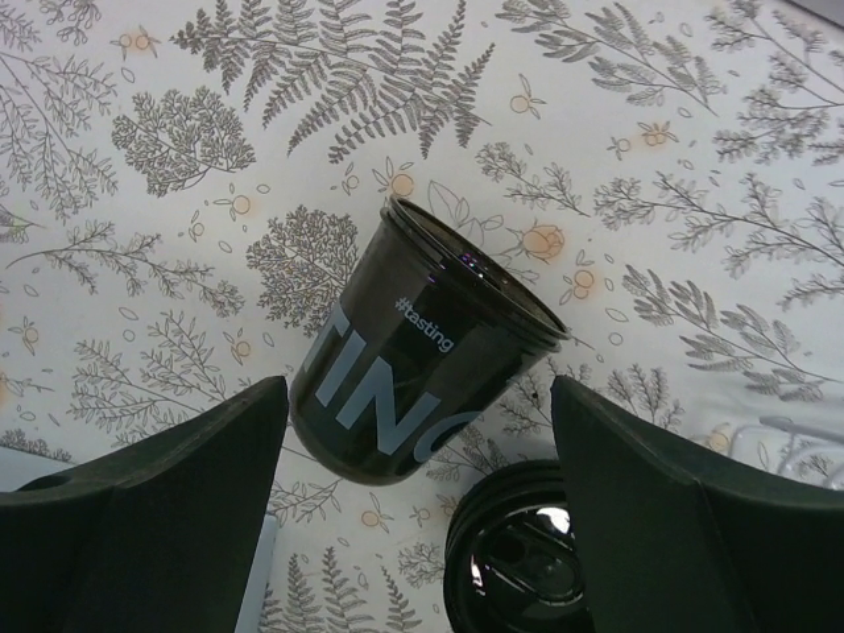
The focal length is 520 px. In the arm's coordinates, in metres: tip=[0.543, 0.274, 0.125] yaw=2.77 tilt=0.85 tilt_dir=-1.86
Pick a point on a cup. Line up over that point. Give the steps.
Cup: at (431, 329)
Spot straight below the gripper: (426, 376)
Gap right in the picture ≈ 0.001 m
Gap up in the picture ≈ 0.017 m
Picture right, in the arm's axes = (cos(yaw), sin(yaw)) = (cos(2.77), sin(2.77)) = (-0.932, 0.363)
Picture up, in the arm's axes = (-sin(yaw), cos(yaw)) = (-0.363, -0.932)
Move = gap right * picture right + gap up * picture up = 0.001 * (-0.932, 0.363) + 0.017 * (-0.363, -0.932) = (-0.007, -0.015) m
Goal = tip + move = (0.543, 0.274) + (-0.007, -0.015) = (0.536, 0.259) m
Distance to move = sqrt((-0.007)^2 + (-0.015)^2) = 0.017 m
Lined up before the move (within 0.02 m)? 0.017 < 0.02, so yes
